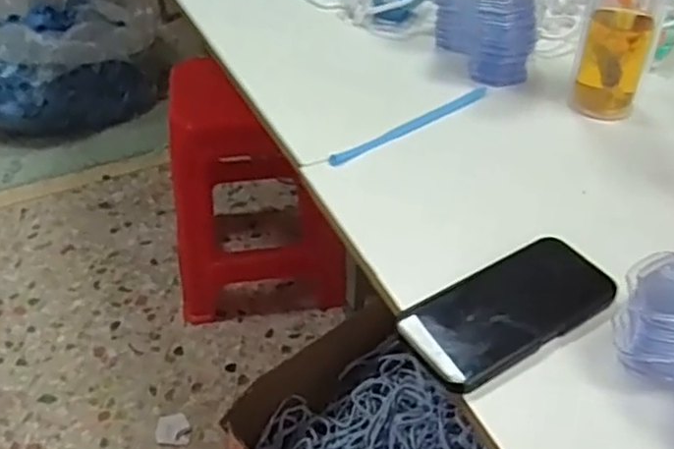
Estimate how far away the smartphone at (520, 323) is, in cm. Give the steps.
Opposite edges: (422, 361), (588, 260)
True size across the view ≈ 14.4 cm
Apparent size = √((588 - 422)² + (361 - 260)²) = 194 px
Focal length ≈ 690 px
Distance = focal length · true size / apparent size = 690 · 14.4 / 194 = 51.2 cm
